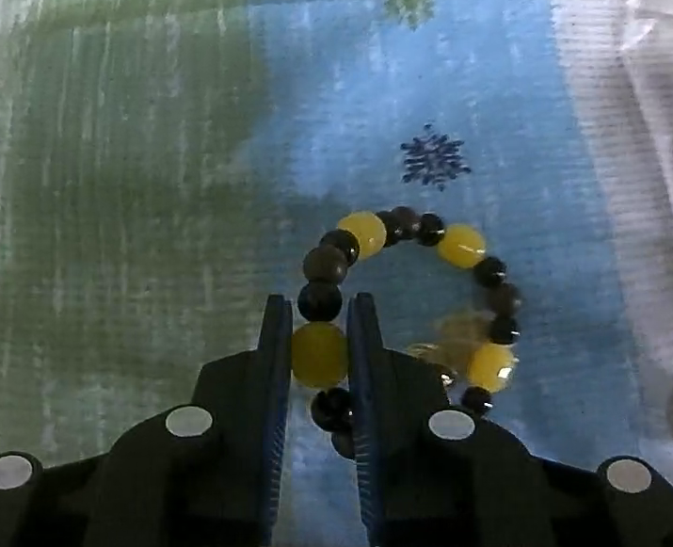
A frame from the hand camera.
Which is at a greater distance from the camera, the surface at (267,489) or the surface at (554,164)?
The surface at (554,164)
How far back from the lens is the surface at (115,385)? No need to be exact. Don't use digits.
Fifteen centimetres
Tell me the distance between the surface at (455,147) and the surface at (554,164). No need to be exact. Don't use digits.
Four centimetres
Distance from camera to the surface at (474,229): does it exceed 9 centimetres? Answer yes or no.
Yes
